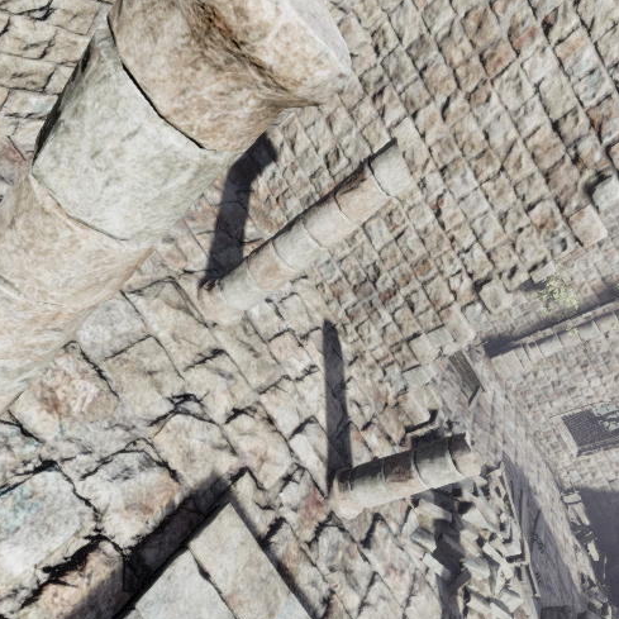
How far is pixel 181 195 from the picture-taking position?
1.44 m

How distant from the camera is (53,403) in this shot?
3947mm

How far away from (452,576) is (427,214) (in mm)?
6523

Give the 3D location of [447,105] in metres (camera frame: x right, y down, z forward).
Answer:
(2.21, -3.22, 6.48)

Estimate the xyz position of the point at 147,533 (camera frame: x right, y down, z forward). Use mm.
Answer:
(-1543, 2162, 3901)

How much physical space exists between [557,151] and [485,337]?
38.5 feet

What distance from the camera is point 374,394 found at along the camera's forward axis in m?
8.22

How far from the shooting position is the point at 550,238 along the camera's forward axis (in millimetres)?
6262

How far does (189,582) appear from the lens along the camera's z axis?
362 cm

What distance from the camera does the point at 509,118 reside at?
614 cm

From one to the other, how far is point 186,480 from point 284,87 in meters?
4.36

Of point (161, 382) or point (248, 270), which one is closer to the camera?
point (161, 382)

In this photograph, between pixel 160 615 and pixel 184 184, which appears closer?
pixel 184 184

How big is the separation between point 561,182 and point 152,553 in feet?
23.5

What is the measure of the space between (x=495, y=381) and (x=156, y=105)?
1650 cm

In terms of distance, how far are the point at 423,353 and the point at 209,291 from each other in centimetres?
422

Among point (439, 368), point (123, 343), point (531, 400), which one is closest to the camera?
point (123, 343)

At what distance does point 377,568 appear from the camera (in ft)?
19.1

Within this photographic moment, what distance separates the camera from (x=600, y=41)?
5.45 meters

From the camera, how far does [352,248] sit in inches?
308

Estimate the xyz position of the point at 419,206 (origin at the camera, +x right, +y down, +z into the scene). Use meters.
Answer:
(1.94, -1.76, 7.03)

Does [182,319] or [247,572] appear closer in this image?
[247,572]

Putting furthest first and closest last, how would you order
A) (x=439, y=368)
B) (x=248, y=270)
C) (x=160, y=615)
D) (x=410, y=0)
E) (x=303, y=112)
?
1. (x=439, y=368)
2. (x=303, y=112)
3. (x=410, y=0)
4. (x=248, y=270)
5. (x=160, y=615)
